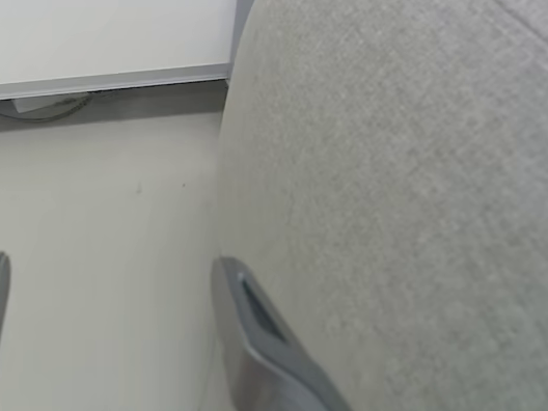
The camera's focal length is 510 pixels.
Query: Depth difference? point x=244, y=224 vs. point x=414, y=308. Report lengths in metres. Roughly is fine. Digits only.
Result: 0.15
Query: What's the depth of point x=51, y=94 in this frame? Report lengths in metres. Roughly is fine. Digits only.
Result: 0.60
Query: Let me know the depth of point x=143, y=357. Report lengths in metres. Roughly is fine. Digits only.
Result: 0.44
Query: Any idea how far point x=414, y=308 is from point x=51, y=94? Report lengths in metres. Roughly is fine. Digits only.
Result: 0.57
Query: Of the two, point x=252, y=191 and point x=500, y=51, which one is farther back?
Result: point x=252, y=191
